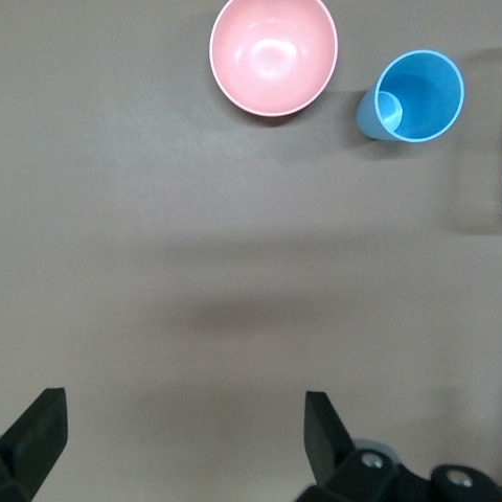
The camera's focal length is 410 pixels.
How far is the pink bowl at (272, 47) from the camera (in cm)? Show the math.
True size ≈ 13.3 cm
Opposite edges: (209, 58), (336, 58)
Size in pixels = 336 - 209 = 127 px
Depth = focal length * true size / size in pixels = 410 * 13.3 / 127 = 42.9 cm
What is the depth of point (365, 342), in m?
0.53
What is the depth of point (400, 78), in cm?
43.1
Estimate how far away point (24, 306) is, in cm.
53.7
